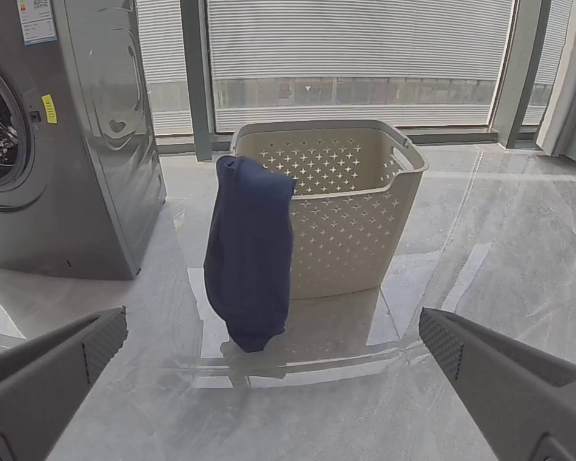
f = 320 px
Prompt: Hey, which is nearer the camera, the blue garment seen at (248, 254) or the point at (397, 158)?
[1] the point at (397, 158) [2] the blue garment seen at (248, 254)
Response: 2

Prompt: Hey, which is nearer the camera, the point at (70, 290) or the basket seen at (337, 196)?
[1] the basket seen at (337, 196) [2] the point at (70, 290)
Response: 1

Prompt: Hey, which is nearer the camera, the point at (273, 29) or the point at (317, 286)?
[1] the point at (317, 286) [2] the point at (273, 29)
Response: 1

Prompt: Hey, which is nearer the camera, the point at (474, 21) or the point at (514, 233)?
[1] the point at (474, 21) [2] the point at (514, 233)
Response: 2

Prompt: Estimate the camera's range to the point at (13, 99).
[1] 22.1 centimetres [2] 41.9 centimetres [3] 11.7 centimetres
Response: 2

Prompt: Between the point at (70, 290) and the point at (397, 158), how far is it?
[1] 49.9 centimetres [2] 88.6 centimetres
Response: 2

Prompt: How far would I have to move to get from the blue garment seen at (248, 254) to the basket seen at (337, 196) in a straight line?
[1] 18.5 centimetres [2] 4.8 centimetres [3] 9.4 centimetres [4] 2.4 centimetres
Response: 1

Prompt: how far away is the point at (317, 286) from the point at (514, 233)
[1] 140.7 centimetres [2] 197.5 centimetres [3] 71.5 centimetres [4] 100.3 centimetres
Response: 3

